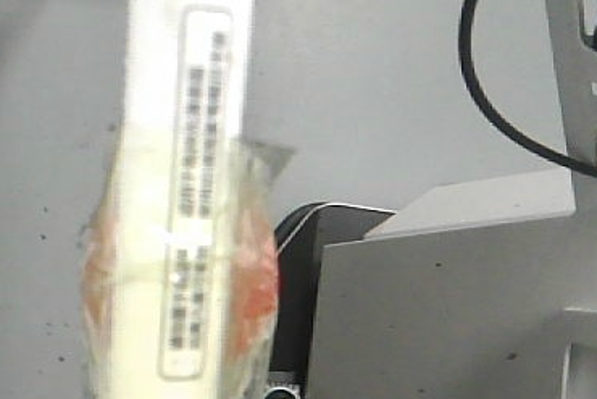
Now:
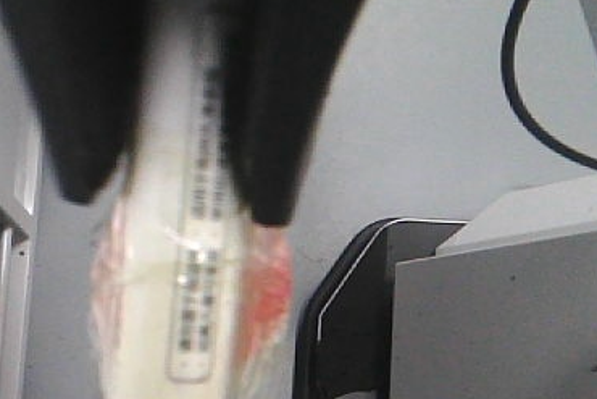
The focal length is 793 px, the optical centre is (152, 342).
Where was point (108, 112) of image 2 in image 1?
moved
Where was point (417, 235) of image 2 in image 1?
[345, 220]
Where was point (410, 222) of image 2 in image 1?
[340, 206]
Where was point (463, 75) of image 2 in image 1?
[403, 68]
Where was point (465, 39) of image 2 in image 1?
[408, 32]
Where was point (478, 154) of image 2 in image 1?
[410, 148]
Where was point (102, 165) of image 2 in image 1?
moved
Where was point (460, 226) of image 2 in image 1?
[389, 215]
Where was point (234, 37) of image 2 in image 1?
moved
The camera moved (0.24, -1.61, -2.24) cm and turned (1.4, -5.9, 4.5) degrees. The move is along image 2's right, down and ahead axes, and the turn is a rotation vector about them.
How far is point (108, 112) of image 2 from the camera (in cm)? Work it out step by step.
Match in image 1: it moved, so can't triangulate
Estimated depth ≈ 8.8 cm
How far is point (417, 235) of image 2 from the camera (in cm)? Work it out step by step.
Match in image 1: (345, 220)
Lens distortion: small
With the camera's turn undone = (345, 220) rotated by (-1.4, 5.9, -4.5) degrees = (423, 218)
Parallax in y = 218 − 235 = -17 px
Pixels from centre = 218 − 342 = -124 px
Depth = (focal length × move down − pixels from centre × move ahead) / parallax = (793 × (-1.61) − (-124) × (-2.24)) / (-17) = (-1276.73 − 277.76) / (-17) = -1554.49 / (-17) = 91.4 cm
